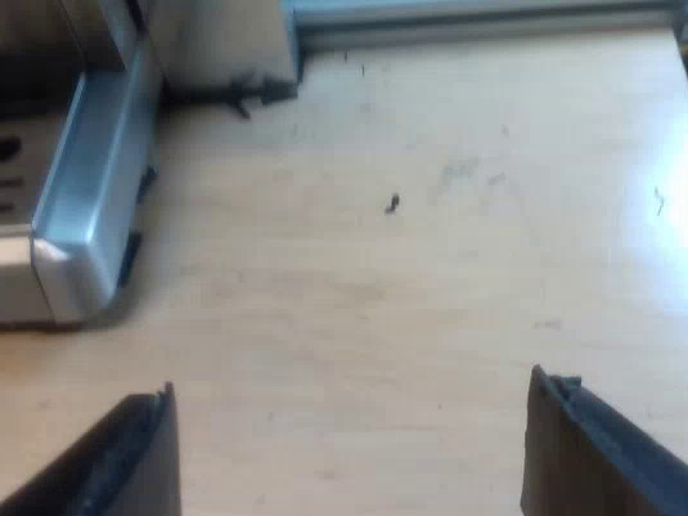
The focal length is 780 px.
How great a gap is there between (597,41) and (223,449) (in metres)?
0.332

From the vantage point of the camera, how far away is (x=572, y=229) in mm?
395

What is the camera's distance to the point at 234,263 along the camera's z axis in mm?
410

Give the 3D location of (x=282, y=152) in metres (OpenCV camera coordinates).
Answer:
(-0.036, -0.062, 0.460)

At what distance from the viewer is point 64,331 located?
0.396 m

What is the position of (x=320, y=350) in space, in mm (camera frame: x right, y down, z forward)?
(-11, 44, 368)

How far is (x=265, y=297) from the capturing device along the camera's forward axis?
0.393 meters

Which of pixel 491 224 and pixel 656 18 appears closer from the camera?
pixel 491 224

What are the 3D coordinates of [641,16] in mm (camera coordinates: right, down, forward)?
(179, -146, 483)

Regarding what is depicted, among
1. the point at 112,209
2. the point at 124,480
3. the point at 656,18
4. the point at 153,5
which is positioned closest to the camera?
the point at 124,480

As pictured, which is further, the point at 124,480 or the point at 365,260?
the point at 365,260

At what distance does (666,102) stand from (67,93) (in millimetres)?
325

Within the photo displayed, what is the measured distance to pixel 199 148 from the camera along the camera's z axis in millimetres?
471

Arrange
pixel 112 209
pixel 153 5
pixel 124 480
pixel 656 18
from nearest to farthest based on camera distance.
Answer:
pixel 124 480 → pixel 112 209 → pixel 153 5 → pixel 656 18

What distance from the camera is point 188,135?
47.9cm

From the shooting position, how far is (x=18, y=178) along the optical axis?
0.369m

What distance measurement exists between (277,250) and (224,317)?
48 mm

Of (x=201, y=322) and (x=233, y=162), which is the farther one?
(x=233, y=162)

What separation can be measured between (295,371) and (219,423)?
42 millimetres

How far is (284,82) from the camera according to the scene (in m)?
0.482

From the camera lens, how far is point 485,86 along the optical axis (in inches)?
18.69

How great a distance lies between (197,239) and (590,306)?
8.08 inches

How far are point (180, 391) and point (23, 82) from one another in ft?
0.642
